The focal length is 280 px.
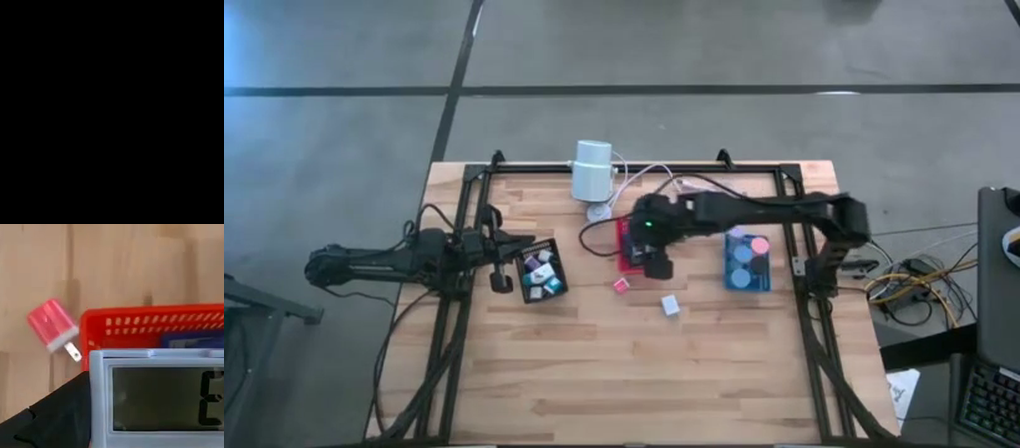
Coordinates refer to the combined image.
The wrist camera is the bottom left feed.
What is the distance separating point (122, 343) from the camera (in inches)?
9.81

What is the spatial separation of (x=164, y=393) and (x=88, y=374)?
1.05 inches

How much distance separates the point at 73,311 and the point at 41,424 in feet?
0.636

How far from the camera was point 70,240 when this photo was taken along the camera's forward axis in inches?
10.46

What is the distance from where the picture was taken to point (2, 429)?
6.7 cm

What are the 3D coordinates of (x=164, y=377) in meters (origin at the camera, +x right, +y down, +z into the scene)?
(0.017, 0.014, 0.092)

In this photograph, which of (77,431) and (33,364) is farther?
(33,364)

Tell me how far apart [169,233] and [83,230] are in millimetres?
82

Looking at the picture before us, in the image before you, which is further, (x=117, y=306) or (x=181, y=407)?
(x=117, y=306)

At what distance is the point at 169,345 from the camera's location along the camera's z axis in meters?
0.242

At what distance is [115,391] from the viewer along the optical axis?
3.76 inches

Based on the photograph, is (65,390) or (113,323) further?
(113,323)

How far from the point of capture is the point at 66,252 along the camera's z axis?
264 millimetres

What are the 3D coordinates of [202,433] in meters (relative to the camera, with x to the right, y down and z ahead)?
(0.030, 0.032, 0.090)

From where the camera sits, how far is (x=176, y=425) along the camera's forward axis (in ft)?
0.303

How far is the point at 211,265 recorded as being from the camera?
266 millimetres

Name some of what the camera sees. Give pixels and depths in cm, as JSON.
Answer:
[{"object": "red tray", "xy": [179, 334], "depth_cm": 24.0}, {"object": "grey screen", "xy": [179, 401], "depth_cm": 9.2}]

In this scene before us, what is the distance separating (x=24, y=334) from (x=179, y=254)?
15.8 centimetres
